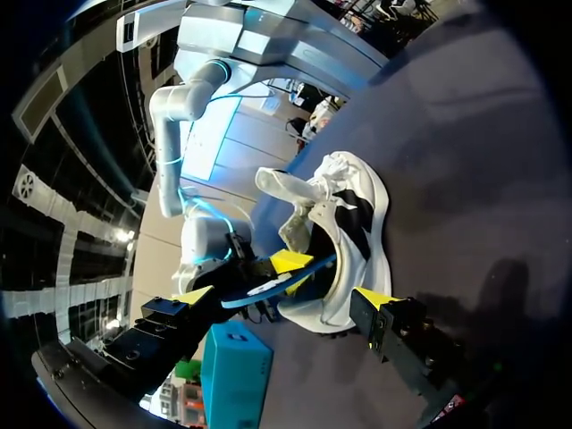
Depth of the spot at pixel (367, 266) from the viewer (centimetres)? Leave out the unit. 18.8
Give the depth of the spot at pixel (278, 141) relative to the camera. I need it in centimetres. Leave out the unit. 270.8
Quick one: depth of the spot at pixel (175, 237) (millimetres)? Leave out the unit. 2017
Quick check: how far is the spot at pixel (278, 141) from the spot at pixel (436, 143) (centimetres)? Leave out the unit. 277.3
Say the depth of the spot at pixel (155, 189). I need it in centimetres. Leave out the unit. 193.1
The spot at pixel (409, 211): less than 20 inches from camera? yep
